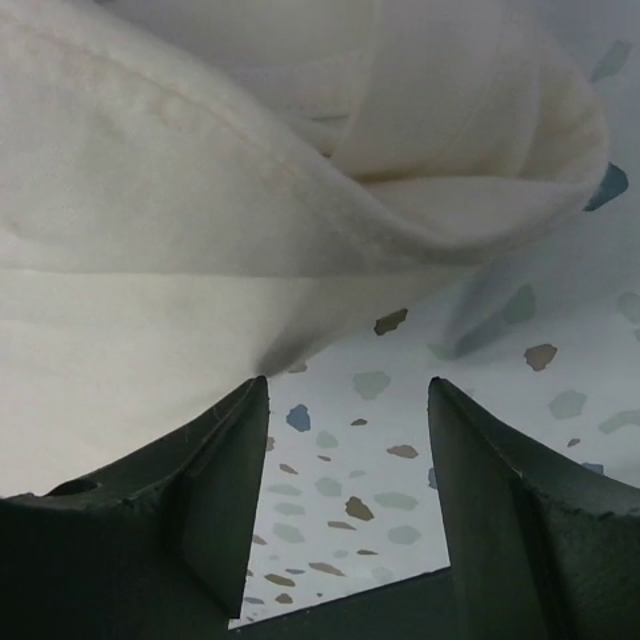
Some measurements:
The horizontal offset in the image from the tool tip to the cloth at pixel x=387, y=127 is 8 mm to the right.
